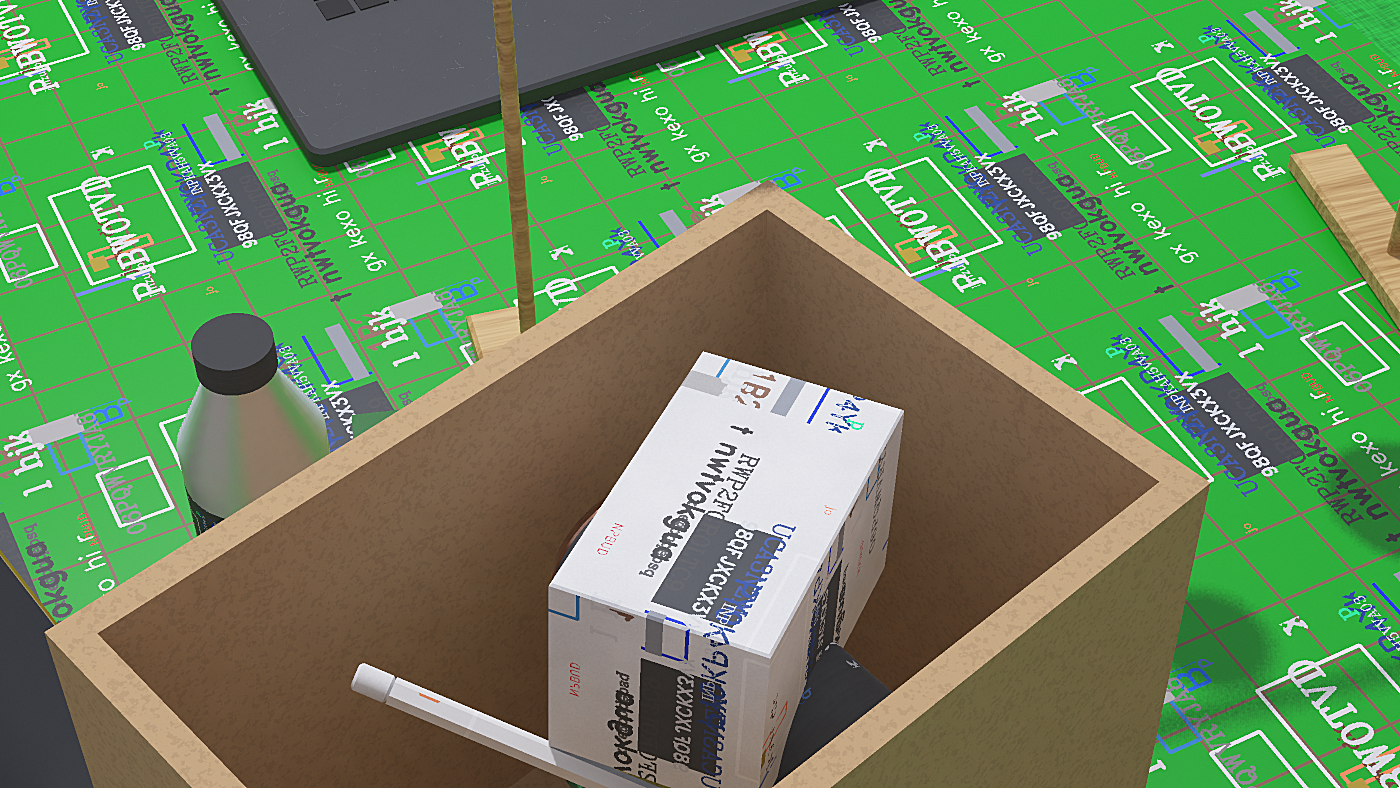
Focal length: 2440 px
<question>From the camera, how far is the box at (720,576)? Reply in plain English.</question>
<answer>The depth is 73.6 cm.</answer>
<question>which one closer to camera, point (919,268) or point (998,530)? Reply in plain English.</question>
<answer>The nearer one is point (998,530).</answer>
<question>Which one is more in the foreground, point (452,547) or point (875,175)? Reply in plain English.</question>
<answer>point (452,547)</answer>
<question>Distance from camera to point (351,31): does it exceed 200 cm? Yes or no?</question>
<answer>no</answer>
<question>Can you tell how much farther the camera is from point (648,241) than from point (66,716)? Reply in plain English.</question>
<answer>by 20.5 cm</answer>
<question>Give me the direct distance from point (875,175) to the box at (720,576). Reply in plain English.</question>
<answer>They're about 50.4 cm apart.</answer>
